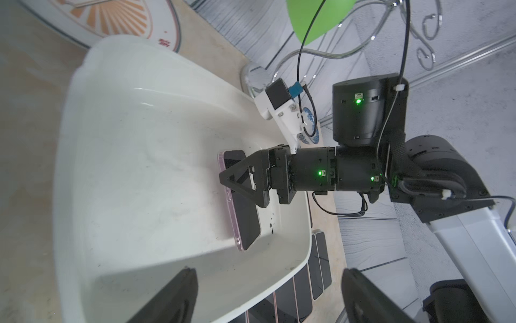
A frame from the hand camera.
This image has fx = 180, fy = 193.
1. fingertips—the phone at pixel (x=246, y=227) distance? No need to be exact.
20 cm.
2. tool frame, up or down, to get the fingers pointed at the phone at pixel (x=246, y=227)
Down.
